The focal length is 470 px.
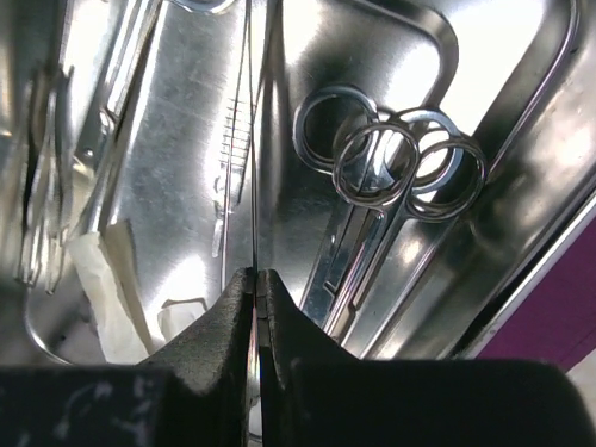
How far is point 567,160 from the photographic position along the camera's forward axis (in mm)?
122

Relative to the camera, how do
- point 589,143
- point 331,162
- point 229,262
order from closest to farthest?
1. point 589,143
2. point 331,162
3. point 229,262

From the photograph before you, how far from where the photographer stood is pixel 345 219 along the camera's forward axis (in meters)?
0.164

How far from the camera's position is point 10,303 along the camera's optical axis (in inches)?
7.69

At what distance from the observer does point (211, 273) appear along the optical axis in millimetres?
183

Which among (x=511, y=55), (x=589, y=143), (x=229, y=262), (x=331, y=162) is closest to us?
(x=589, y=143)

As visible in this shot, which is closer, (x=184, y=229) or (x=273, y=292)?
(x=273, y=292)

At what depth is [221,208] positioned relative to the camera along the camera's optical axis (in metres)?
0.169

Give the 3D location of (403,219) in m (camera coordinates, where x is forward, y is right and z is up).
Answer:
(0.160, 0.035, 0.001)

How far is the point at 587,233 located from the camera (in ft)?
0.517

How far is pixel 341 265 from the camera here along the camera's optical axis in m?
0.172

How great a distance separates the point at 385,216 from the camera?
16.0 centimetres

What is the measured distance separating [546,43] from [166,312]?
163 mm

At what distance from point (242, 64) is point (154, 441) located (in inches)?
5.14

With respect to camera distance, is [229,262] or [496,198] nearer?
[496,198]

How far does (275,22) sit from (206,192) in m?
0.063

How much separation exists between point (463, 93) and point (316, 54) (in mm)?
46

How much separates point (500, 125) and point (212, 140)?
9.1 cm

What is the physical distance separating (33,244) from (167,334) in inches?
2.59

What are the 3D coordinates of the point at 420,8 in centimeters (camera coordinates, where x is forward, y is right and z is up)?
(13.2, 3.4, 6.1)

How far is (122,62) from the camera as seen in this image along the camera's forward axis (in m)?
0.147

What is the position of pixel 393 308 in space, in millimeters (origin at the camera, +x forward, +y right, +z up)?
(179, 36, -32)

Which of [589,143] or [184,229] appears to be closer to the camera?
[589,143]
